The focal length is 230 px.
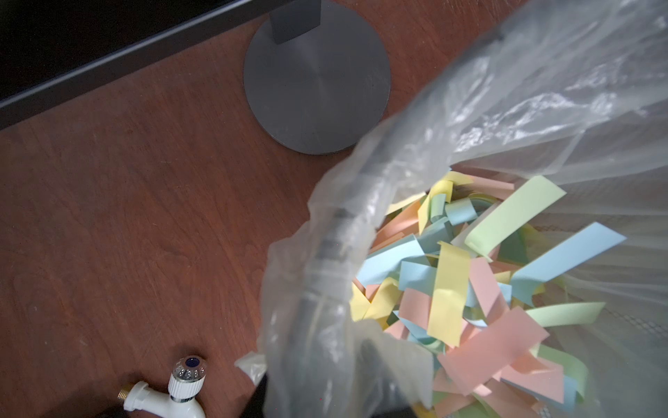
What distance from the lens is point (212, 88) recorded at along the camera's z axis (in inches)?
12.10

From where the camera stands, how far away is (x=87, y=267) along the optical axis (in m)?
0.291

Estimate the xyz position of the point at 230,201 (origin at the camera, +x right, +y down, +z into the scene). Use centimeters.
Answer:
(-12.8, -1.3, 30.3)

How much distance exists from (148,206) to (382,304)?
304 mm

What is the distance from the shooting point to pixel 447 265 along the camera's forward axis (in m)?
0.161

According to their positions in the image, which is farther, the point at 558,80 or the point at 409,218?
the point at 409,218

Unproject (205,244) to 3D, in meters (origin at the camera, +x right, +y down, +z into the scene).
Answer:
(-0.158, 0.038, 0.300)

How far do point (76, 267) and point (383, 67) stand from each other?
459 millimetres

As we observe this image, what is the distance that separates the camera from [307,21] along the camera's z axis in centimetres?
28.9

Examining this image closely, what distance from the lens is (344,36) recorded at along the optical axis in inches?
12.25

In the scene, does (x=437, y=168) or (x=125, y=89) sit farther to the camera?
(x=125, y=89)

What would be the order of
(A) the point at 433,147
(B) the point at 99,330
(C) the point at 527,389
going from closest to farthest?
(A) the point at 433,147 < (C) the point at 527,389 < (B) the point at 99,330

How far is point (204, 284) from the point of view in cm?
29.8

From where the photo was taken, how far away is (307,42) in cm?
30.9

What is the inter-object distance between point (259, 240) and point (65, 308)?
0.246 metres

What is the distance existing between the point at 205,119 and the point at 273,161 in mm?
101

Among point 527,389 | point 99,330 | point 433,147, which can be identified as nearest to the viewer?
point 433,147

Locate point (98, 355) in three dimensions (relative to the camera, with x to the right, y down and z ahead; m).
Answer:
(-0.284, 0.165, 0.287)

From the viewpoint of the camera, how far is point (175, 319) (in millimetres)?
294

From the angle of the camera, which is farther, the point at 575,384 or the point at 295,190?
the point at 295,190

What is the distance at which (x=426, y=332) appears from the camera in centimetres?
15.9

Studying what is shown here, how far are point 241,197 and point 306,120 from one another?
0.415ft

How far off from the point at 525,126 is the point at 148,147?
1.232 ft
